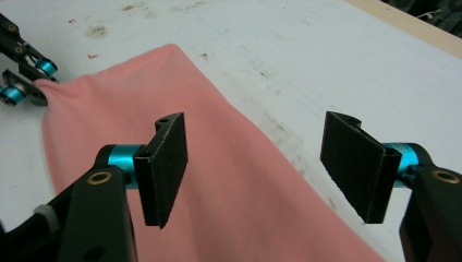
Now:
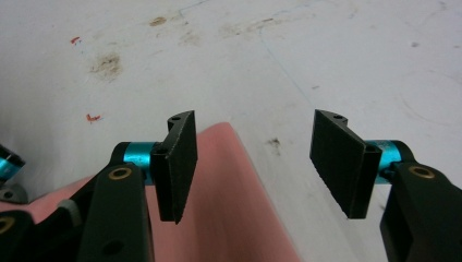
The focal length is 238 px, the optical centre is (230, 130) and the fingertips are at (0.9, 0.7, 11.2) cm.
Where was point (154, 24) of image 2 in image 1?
[125, 10]
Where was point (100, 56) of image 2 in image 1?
[91, 27]
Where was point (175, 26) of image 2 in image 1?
[140, 10]
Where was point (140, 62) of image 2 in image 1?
[118, 28]
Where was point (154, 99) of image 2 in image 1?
[131, 44]
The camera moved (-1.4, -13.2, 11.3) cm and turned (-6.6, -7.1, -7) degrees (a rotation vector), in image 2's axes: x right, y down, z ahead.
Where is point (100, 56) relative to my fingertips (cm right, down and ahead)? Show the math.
Same point in image 1: (91, 27)
Lens distortion: small
With the camera's turn undone = (91, 27) rotated by (6.6, 7.1, 7) degrees = (136, -15)
Parallax in y = -15 - 56 = -71 px
Pixels from centre = -15 - 130 = -145 px
Depth = (focal length · move down - pixels from centre · move ahead) / parallax = (238 · (-13.2) - (-145) · 11.3) / (-71) = (-3141.6 - (-1638.5)) / (-71) = -1503.1 / (-71) = 21.2 cm
Right of the camera ≈ -11.7 cm
Down from the camera ≈ -6.7 cm
From the fingertips = (right, down, depth) - fingertips = (-11.7, -6.7, 21.2) - (0.9, 0.7, 11.2) = (-12.6, -7.4, 10.0) cm
Between the fingers? no
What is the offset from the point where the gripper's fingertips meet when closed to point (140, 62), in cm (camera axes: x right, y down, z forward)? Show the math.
Same point in image 1: (118, 28)
Lens distortion: small
With the camera's turn undone = (118, 28) rotated by (6.6, 7.1, 7) degrees = (161, -12)
Parallax in y = -12 - 62 = -74 px
Pixels from centre = -12 - 130 = -142 px
Depth = (focal length · move down - pixels from centre · move ahead) / parallax = (238 · (-13.2) - (-142) · 11.3) / (-74) = (-3141.6 - (-1604.6)) / (-74) = -1537 / (-74) = 20.8 cm
Right of the camera = (x - centre x) · depth / focal length = (140 - 230) · 20.8 / 238 = -7.9 cm
Down from the camera = (y - centre y) · depth / focal length = (62 - 130) · 20.8 / 238 = -5.9 cm
From the fingertips = (right, down, depth) - fingertips = (-7.9, -5.9, 20.8) - (0.9, 0.7, 11.2) = (-8.8, -6.6, 9.6) cm
Between the fingers? no
